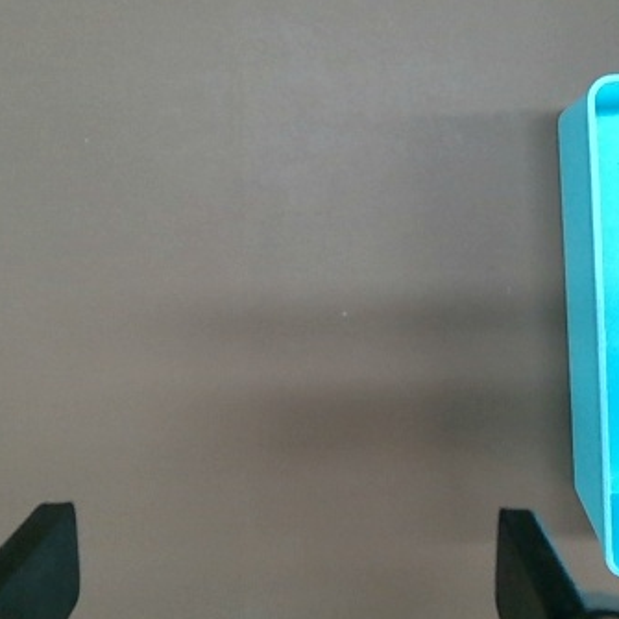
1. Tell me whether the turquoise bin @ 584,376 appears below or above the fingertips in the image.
Above.
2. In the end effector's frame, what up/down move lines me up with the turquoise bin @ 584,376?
Down by 2.1 inches.
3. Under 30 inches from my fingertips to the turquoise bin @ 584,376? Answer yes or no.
Yes.
